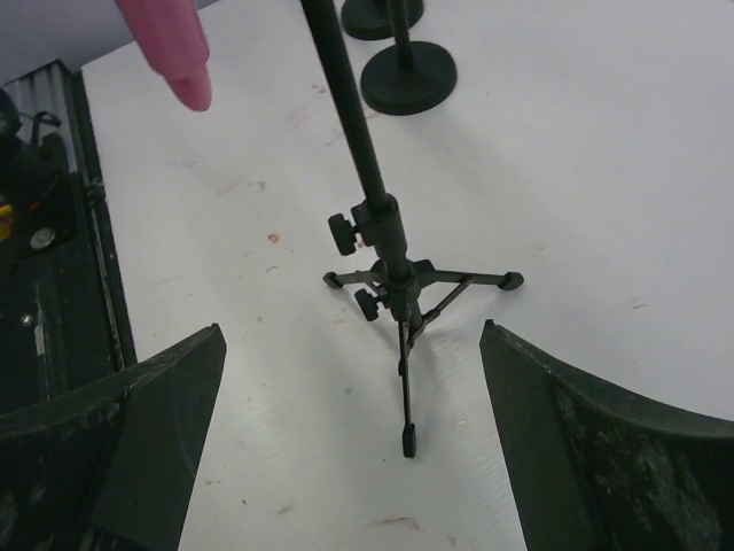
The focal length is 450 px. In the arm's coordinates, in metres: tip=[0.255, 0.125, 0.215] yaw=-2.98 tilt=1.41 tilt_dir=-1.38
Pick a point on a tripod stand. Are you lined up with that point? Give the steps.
Tripod stand: pixel (396, 281)
Where the gripper would land if lowered straight down: (410, 445)
Gap right in the picture ≈ 0.004 m
Gap up in the picture ≈ 0.077 m
Picture right, in the arm's axes = (cos(yaw), sin(yaw)) = (cos(-2.98), sin(-2.98)) = (-0.987, -0.161)
Picture up, in the arm's axes = (-sin(yaw), cos(yaw)) = (0.161, -0.987)
Move = gap right * picture right + gap up * picture up = 0.004 * (-0.987, -0.161) + 0.077 * (0.161, -0.987) = (0.008, -0.077) m
Goal = tip + move = (0.255, 0.125) + (0.008, -0.077) = (0.263, 0.048) m
Length of the move = sqrt(0.008^2 + (-0.077)^2) = 0.077 m
Lined up (within 0.02 m)? 0.077 >= 0.02, so no
